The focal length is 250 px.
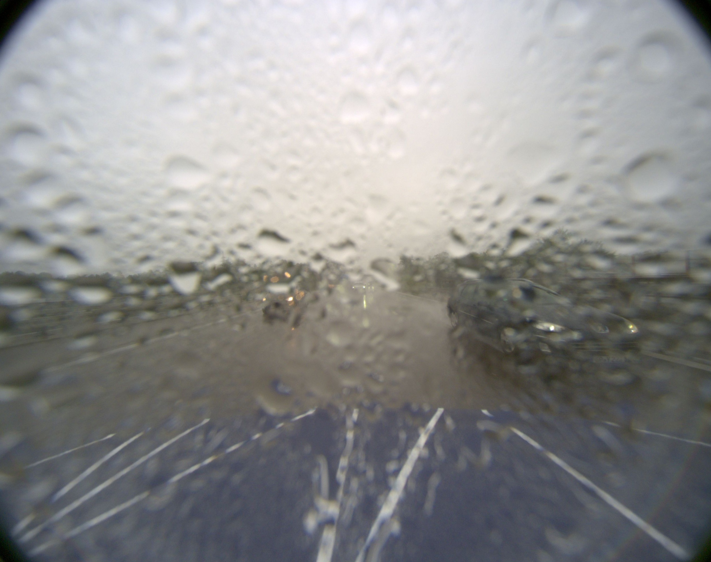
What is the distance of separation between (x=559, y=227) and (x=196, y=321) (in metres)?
47.7

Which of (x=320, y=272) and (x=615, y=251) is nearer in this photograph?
(x=615, y=251)

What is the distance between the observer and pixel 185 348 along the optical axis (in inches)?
268

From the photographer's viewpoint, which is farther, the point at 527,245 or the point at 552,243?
the point at 527,245

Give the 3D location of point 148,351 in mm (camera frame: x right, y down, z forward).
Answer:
(-5386, 1755, 6456)

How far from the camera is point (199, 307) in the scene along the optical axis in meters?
17.0

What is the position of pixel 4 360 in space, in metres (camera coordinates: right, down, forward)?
(-8.31, 1.82, 5.89)

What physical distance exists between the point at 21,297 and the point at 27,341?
52321 mm

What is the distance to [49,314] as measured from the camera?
7992 mm

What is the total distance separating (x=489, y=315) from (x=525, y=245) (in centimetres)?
5135

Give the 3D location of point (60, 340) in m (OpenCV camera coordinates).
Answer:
(-9.28, 1.79, 7.81)

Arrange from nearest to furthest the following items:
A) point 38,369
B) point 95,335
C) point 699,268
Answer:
point 38,369, point 95,335, point 699,268

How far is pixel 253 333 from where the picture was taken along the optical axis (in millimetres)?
8649

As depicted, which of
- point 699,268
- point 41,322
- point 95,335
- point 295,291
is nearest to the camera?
point 41,322

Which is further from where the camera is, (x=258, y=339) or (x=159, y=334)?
(x=159, y=334)

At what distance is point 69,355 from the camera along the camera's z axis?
6.33 m

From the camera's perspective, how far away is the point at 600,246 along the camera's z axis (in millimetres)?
36379

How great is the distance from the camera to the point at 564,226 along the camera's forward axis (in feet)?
123

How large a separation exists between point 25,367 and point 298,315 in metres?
8.45

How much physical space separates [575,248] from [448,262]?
42975 mm

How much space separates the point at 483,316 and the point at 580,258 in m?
41.5

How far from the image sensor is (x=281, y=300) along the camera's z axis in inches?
490

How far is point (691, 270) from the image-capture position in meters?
20.5
